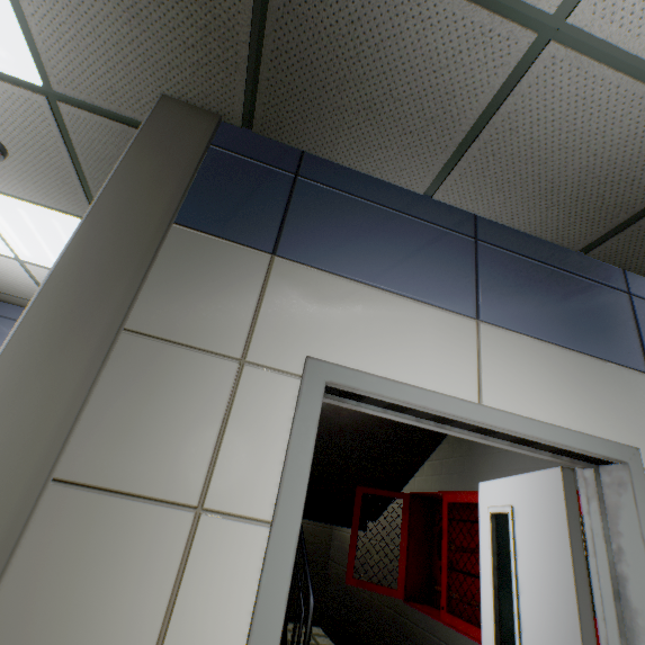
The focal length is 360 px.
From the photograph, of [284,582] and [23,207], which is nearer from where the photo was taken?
[284,582]

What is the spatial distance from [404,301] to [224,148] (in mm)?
1120

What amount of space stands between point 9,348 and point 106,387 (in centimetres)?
31

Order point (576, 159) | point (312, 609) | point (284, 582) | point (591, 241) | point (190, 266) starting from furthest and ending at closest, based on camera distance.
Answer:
point (312, 609) > point (591, 241) > point (576, 159) > point (190, 266) > point (284, 582)

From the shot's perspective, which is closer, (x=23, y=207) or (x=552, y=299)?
(x=552, y=299)

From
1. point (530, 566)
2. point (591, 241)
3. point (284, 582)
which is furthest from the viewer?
point (591, 241)

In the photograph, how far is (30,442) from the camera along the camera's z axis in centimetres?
100

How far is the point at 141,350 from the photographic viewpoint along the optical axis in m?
1.23

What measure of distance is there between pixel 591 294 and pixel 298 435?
1.85 meters

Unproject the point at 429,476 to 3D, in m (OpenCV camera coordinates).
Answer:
(1.28, 1.87, 4.33)

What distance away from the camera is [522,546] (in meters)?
1.98

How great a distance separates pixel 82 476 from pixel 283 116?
1678 mm

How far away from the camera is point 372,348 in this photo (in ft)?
4.91

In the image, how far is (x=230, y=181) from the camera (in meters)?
1.66

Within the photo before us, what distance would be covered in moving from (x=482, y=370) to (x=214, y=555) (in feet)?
4.16

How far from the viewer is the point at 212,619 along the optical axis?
972mm

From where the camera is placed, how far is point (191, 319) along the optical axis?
4.35 ft

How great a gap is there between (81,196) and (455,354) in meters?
2.59

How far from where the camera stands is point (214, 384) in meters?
1.25

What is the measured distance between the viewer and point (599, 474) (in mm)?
1673

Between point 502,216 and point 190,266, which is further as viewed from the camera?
point 502,216

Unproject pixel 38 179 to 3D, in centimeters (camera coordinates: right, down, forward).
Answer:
(-189, -95, 237)

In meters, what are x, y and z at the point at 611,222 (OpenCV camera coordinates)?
(1.51, -0.52, 1.96)
